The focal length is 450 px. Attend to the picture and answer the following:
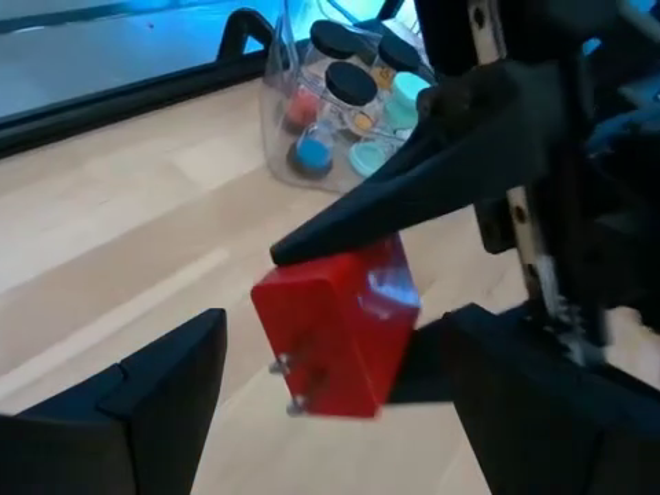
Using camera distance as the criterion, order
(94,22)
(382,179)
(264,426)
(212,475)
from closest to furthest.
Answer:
(382,179) → (212,475) → (264,426) → (94,22)

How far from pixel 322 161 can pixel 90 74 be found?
56.18 inches

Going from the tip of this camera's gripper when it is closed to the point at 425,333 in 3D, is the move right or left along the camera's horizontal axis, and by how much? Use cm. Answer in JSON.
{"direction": "right", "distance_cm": 3.3}

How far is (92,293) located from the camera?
0.280 metres

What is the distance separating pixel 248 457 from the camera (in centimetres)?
26.8

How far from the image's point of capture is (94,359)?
25.9 centimetres

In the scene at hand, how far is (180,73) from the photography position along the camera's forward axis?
41.0 centimetres

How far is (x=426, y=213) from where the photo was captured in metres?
0.129

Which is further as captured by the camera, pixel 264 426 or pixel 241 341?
pixel 241 341

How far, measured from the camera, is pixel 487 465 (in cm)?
8.8

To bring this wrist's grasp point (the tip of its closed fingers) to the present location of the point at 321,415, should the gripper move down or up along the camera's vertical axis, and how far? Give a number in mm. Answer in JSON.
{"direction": "down", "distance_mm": 30}

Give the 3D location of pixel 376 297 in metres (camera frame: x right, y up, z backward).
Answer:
(0.013, -0.015, -0.133)

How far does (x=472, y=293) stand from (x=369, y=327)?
0.334 meters

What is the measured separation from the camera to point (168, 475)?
2.78 inches

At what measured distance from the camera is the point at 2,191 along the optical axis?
289 millimetres

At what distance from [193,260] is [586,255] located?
25.8 cm

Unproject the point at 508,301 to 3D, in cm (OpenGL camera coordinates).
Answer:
(17.4, -5.4, -45.3)

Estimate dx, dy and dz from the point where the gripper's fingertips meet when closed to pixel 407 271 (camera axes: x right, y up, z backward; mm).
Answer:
(26, 12, -46)

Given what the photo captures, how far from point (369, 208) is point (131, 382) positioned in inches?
3.21

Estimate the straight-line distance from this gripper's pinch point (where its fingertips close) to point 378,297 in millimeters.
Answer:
29

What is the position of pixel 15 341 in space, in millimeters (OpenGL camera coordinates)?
(-185, -56, -245)

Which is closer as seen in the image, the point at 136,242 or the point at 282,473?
the point at 282,473

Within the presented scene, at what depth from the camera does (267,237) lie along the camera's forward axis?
370mm

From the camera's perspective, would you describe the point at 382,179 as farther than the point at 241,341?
No

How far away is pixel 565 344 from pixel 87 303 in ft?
0.869

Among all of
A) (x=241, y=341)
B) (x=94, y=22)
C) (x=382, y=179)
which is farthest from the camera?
(x=94, y=22)

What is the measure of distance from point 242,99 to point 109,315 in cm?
26.8
